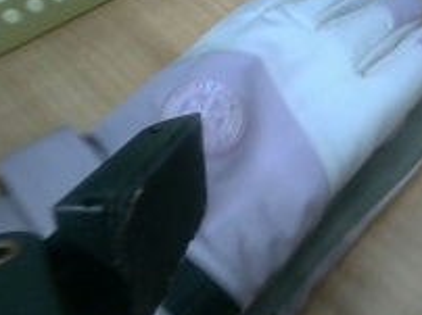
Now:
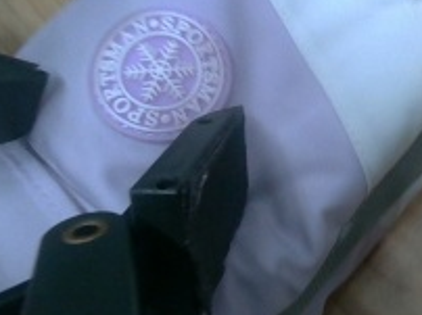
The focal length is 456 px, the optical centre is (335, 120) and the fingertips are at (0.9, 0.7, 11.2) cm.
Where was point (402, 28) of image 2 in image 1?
[354, 94]
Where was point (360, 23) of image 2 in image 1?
[328, 91]
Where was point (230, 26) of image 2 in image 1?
[247, 90]
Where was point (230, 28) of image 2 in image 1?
[247, 91]
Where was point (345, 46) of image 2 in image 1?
[318, 104]
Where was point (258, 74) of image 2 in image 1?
[264, 120]
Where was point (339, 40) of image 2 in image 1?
[314, 100]
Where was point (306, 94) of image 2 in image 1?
[292, 133]
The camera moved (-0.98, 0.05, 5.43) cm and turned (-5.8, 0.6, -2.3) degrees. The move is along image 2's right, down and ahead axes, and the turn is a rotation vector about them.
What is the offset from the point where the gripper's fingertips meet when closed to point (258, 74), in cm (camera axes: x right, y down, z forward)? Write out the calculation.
Match in image 1: (264, 120)
Lens distortion: small
Without the rotation = (264, 120) rotated by (5.8, -0.6, 2.3) degrees = (260, 71)
Shift in y = 71 - 74 = -3 px, too small to triangulate
Depth by eye: about 8.7 cm
Right of the camera = (x - centre x) * depth / focal length = (258 - 335) * 8.7 / 456 = -1.5 cm
Down from the camera = (y - centre y) * depth / focal length = (74 - 120) * 8.7 / 456 = -0.9 cm
From the fingertips = (right, down, depth) - fingertips = (-1.5, -0.9, 8.7) - (0.9, 0.7, 11.2) = (-2.4, -1.6, -2.5) cm
Would closing now pinch that exact spot? no
